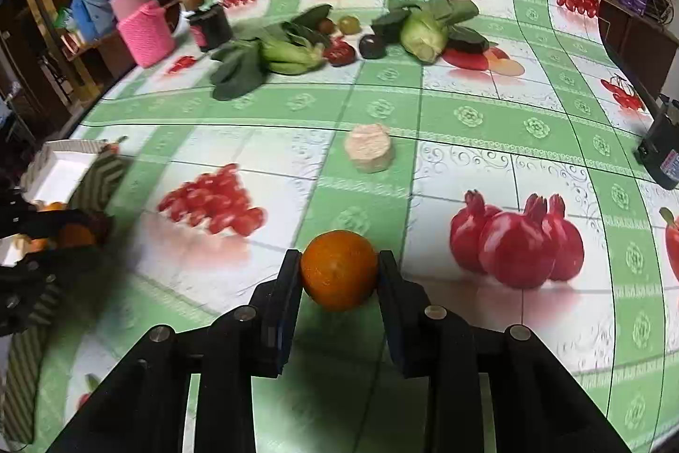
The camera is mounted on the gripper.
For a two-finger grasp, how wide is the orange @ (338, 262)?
1.2 inches
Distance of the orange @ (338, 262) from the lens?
4.1 inches
